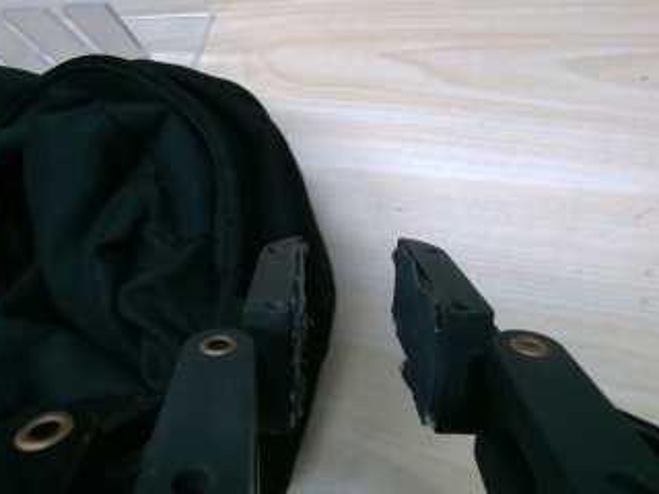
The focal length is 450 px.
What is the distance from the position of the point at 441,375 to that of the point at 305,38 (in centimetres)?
23.0

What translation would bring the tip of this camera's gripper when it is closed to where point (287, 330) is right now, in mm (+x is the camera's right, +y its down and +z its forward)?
(-11, 7, -39)

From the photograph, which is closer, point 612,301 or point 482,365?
point 482,365

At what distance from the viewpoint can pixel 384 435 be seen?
0.176 meters

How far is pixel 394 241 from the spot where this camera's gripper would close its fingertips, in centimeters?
9.4

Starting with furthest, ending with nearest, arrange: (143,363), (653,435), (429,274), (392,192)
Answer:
(392,192) > (143,363) > (429,274) > (653,435)

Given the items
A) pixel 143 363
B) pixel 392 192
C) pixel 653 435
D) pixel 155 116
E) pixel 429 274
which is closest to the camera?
pixel 653 435

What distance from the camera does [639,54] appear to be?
0.683 ft

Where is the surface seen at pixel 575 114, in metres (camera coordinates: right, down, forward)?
(0.110, -0.060, 0.205)

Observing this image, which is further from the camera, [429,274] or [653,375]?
[653,375]

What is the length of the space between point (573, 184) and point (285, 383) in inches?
6.71

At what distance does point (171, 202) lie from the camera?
0.575ft

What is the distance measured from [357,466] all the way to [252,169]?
0.395 feet

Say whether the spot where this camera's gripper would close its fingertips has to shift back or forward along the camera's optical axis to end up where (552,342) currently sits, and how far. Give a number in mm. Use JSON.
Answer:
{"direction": "back", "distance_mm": 39}

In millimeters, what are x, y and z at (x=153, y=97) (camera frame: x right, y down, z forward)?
(-72, -61, 180)

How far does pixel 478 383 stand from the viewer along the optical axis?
7.6cm

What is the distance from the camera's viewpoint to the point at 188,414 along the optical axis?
0.055 m

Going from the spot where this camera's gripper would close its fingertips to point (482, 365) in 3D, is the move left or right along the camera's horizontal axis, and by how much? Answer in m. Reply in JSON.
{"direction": "right", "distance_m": 0.021}

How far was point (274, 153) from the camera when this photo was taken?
6.39 inches

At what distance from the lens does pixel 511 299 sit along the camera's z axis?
184mm

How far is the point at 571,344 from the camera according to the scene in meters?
0.174

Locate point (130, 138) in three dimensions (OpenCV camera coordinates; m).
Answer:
(-0.084, -0.045, 0.184)

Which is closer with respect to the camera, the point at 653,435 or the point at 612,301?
the point at 653,435

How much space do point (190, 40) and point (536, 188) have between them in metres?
0.217

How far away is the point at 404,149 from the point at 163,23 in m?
0.184

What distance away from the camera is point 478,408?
0.077 meters

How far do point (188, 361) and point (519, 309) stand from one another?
0.498ft
